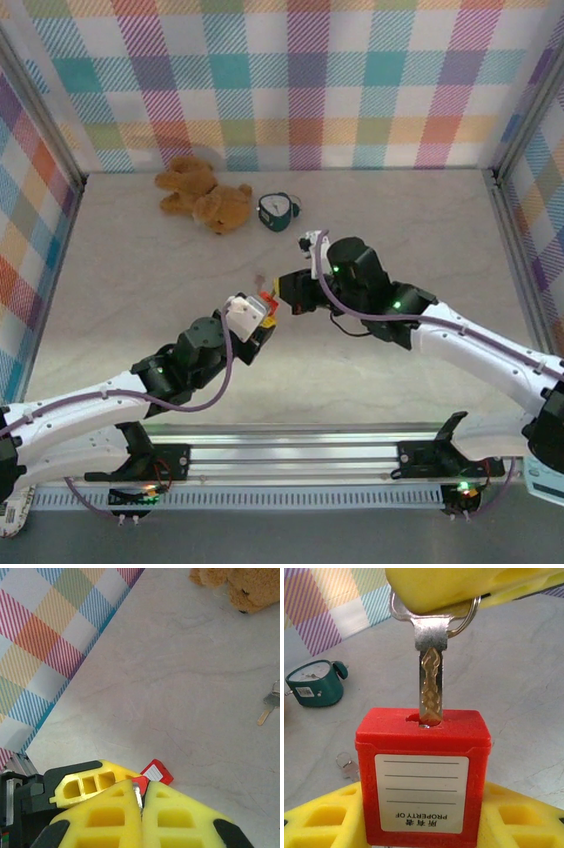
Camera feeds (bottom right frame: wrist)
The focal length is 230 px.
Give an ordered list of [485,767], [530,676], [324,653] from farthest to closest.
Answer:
[324,653] → [530,676] → [485,767]

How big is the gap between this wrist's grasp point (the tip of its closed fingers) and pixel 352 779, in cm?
23.2

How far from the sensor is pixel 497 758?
287 millimetres

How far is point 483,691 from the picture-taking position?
374 millimetres

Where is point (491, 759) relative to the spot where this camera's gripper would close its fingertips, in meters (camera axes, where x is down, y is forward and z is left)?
(0.029, 0.194, -0.085)

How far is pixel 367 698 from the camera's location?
16.15 inches

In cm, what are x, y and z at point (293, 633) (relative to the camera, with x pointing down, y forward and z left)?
(-17.0, 51.4, 29.9)

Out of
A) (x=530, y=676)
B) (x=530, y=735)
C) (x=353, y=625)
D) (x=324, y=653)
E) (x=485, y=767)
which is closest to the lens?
(x=485, y=767)

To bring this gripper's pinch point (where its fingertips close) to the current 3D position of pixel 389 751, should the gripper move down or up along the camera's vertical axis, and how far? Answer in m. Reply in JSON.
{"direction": "up", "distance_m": 0.023}

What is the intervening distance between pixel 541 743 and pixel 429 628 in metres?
0.28

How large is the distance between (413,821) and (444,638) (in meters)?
0.06

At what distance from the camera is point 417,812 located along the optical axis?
70 millimetres

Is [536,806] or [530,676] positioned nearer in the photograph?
[536,806]

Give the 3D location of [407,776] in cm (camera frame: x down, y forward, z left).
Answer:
(2.0, 6.6, 0.5)

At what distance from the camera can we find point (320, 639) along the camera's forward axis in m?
0.56

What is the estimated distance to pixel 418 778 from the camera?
2.60 inches

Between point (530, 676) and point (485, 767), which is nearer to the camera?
point (485, 767)

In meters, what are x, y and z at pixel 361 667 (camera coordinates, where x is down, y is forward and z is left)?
(-0.086, 0.484, 0.132)

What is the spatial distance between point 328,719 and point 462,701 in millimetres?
226

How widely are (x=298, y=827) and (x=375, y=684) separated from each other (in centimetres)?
38.5

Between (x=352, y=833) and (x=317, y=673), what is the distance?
39.5 centimetres

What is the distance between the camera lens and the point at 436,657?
0.07 metres

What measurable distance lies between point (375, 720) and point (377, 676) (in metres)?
0.39

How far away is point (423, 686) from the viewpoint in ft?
0.23

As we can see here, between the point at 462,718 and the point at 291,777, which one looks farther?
the point at 291,777

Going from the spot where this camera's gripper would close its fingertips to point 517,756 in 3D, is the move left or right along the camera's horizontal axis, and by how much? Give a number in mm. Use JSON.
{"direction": "right", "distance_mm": 116}

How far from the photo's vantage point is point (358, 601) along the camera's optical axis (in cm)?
57.5
